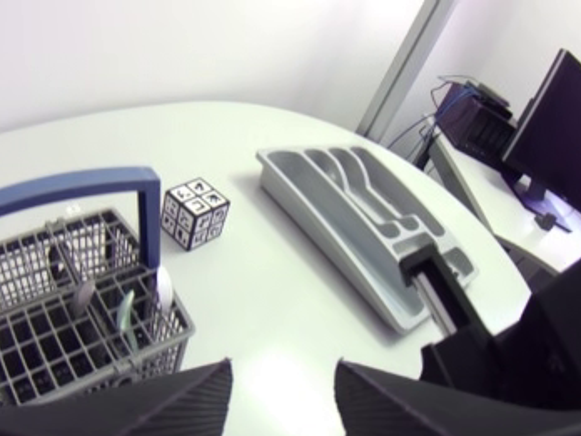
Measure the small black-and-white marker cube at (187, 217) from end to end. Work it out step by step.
Actual size: about 8.4 cm
Edges: (169, 236), (215, 190)
Size in the image = sqrt((215 - 169)^2 + (236 - 190)^2) = 65 px
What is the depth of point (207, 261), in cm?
47.5
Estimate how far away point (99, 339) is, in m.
0.230
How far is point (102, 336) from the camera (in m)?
0.238
